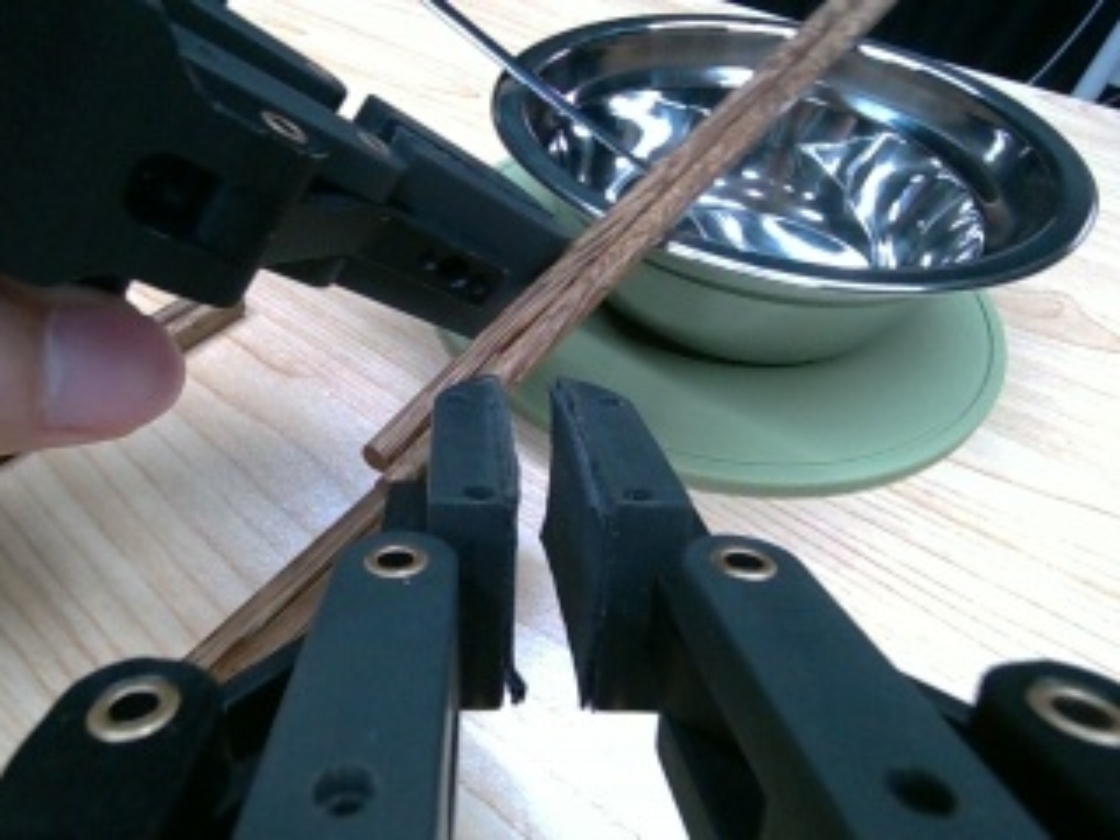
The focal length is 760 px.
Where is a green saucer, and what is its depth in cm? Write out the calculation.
Position in the image: (827, 428)
Edges: (523, 409), (999, 390)
Apparent size = √((999 - 523)² + (409 - 390)²) = 476 px
True size ≈ 12.1 cm
Depth = focal length × true size / apparent size = 760 × 12.1 / 476 = 19.3 cm
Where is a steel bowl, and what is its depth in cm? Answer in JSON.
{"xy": [904, 197], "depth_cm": 20.5}
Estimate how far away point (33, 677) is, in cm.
13.7
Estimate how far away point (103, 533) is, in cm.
15.8
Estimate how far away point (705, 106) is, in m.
0.230
